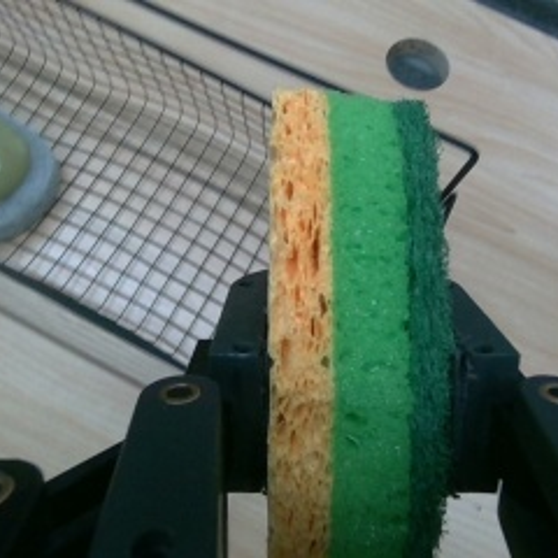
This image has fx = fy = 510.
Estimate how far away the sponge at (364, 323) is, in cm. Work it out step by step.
Physical size ≈ 2.7 cm
Edges: (270, 323), (449, 323)
Apparent size = 449 - 270 = 179 px
Depth = focal length * physical size / apparent size = 510 * 2.7 / 179 = 7.7 cm
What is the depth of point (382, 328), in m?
0.07
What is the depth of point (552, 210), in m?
0.35
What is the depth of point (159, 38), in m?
0.37
